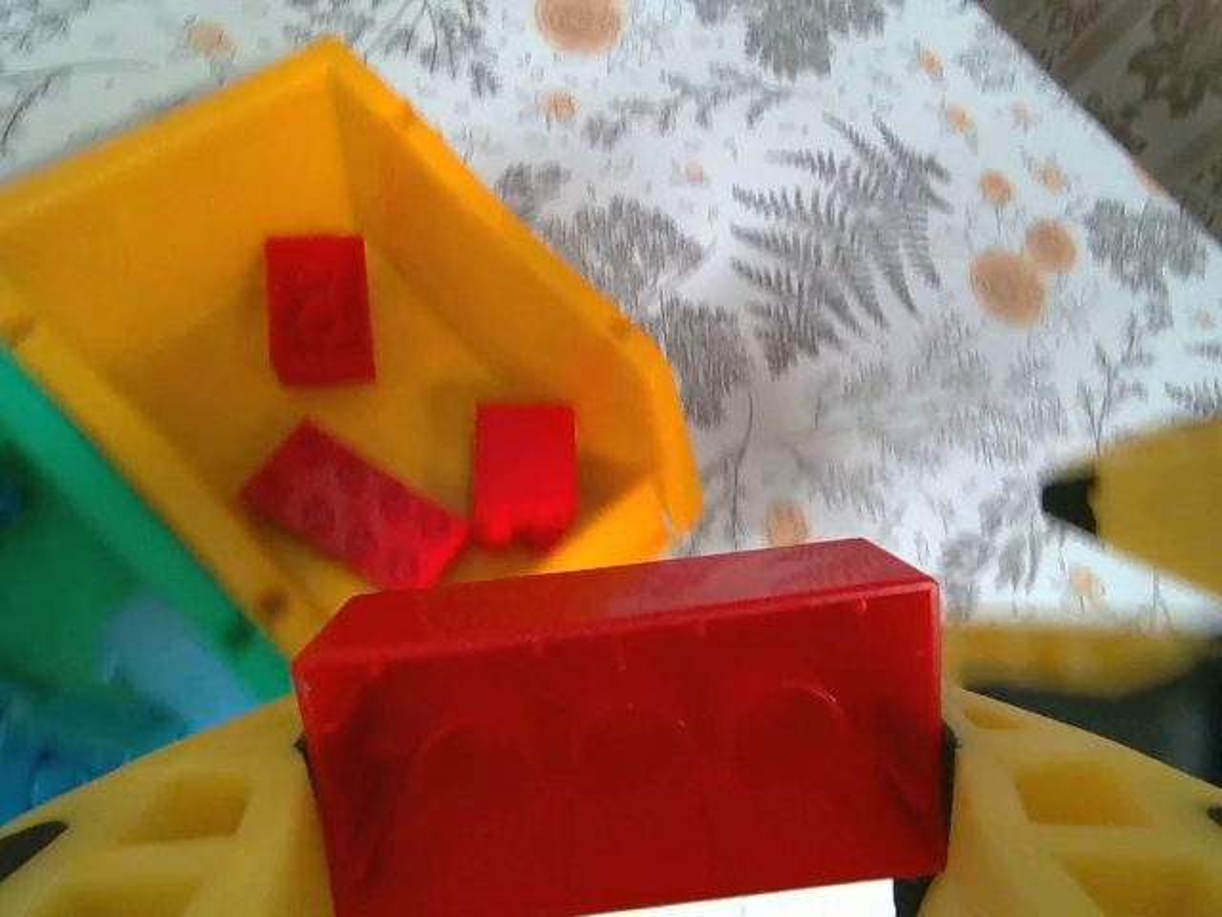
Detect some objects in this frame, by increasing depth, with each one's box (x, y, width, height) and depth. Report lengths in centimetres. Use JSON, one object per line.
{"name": "blue toy brick", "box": [0, 676, 185, 147], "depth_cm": 19.2}
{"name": "blue toy brick", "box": [101, 594, 157, 138], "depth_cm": 19.5}
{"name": "yellow plastic bin", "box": [0, 40, 701, 615], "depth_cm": 22.0}
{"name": "blue toy brick", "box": [0, 455, 29, 76], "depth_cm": 22.1}

